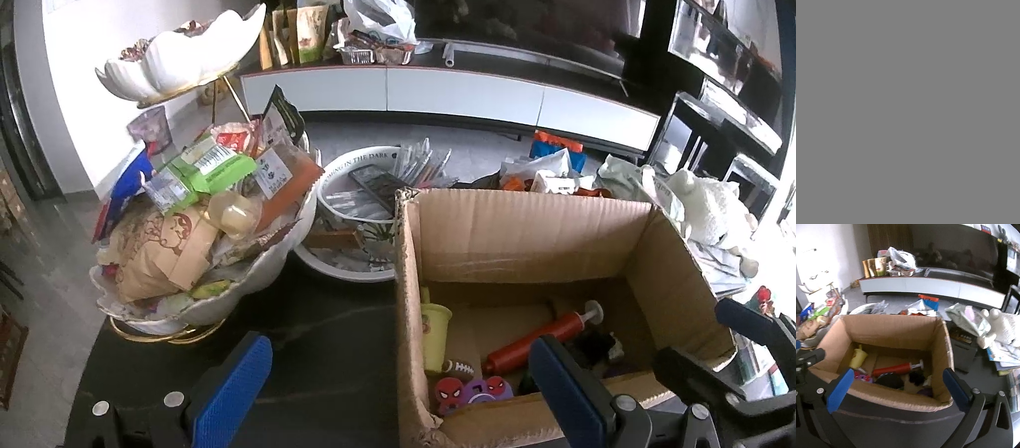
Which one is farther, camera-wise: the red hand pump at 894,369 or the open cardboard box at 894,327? the red hand pump
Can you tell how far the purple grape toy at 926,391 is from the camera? ~8.6 inches
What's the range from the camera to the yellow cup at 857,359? ~10.2 inches
